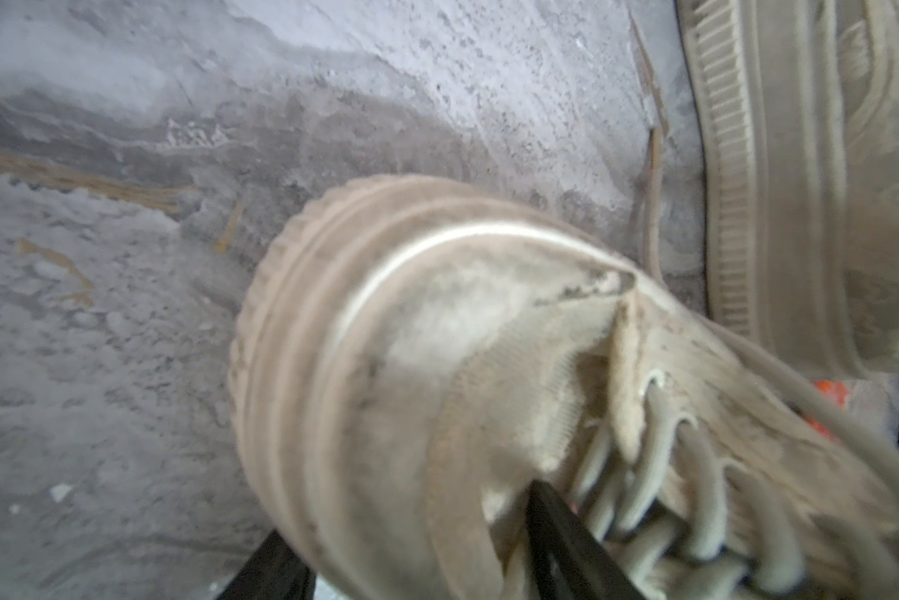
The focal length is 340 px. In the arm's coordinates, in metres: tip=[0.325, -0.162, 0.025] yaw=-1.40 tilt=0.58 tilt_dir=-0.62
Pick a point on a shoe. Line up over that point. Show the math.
Shoe: at (804, 69)
Spot straight below the gripper: (425, 501)
Error right in the picture ≈ 0.138 m
Error up in the picture ≈ 0.128 m
Picture right, in the arm's axes = (cos(yaw), sin(yaw)) = (cos(-1.40), sin(-1.40)) = (0.170, -0.985)
Picture up, in the arm's axes = (-sin(yaw), cos(yaw)) = (0.985, 0.170)
Move = error right × picture right + error up × picture up = 0.138 × (0.170, -0.985) + 0.128 × (0.985, 0.170) = (0.150, -0.114) m
Target = tip + move = (0.325, -0.162) + (0.150, -0.114) = (0.475, -0.276) m
Distance to move = √(0.150² + (-0.114)²) = 0.188 m
Lined up to begin with (within 0.02 m)? 0.188 ≥ 0.02, so no
